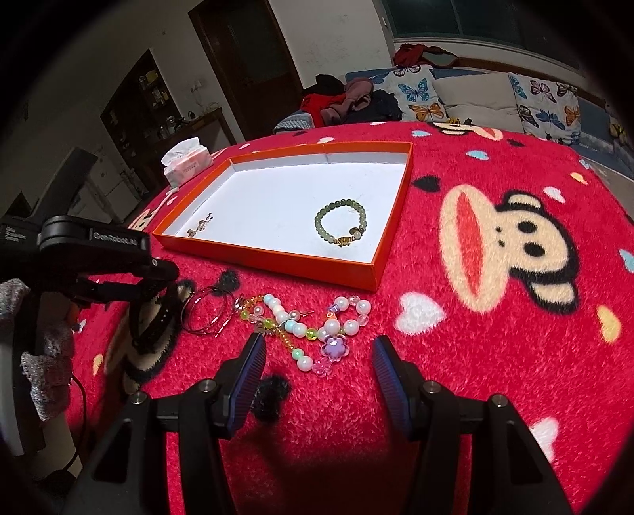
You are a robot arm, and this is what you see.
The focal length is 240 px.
Give me the direct distance from the tissue pack seen at <186, 161> to the spot at <299, 327>. A rough figure will do. Reply in plain English. Answer: Measured in 3D, the distance from the tissue pack seen at <186, 161> to the spot at <299, 327> is 52 cm.
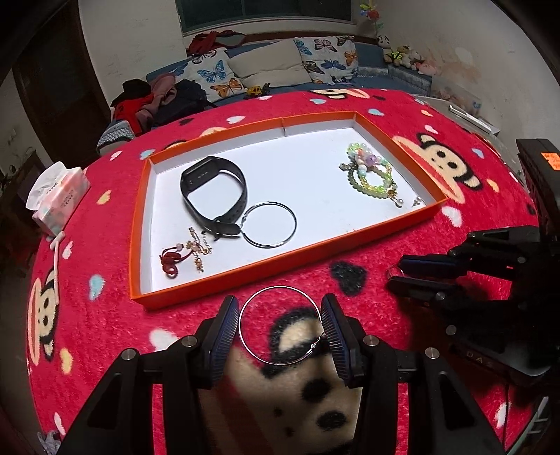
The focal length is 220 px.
Give me the direct distance from the spot at <248, 374> to the spot at <279, 95>. A rough figure will do. Reply in plain English. Answer: Measured in 3D, the distance from the spot at <248, 374> to the spot at <279, 95> is 47 cm.
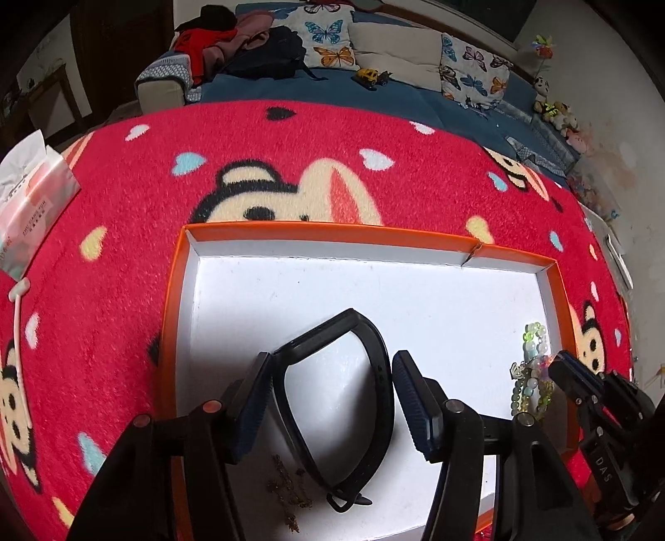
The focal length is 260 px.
Give me the direct distance from the black wristband seen at <376, 339> to the orange-rimmed box seen at <333, 231>. A rough figure will do. Reply in plain English. Answer: Measured in 3D, the distance from the black wristband seen at <376, 339> to the orange-rimmed box seen at <333, 231> is 6 cm.
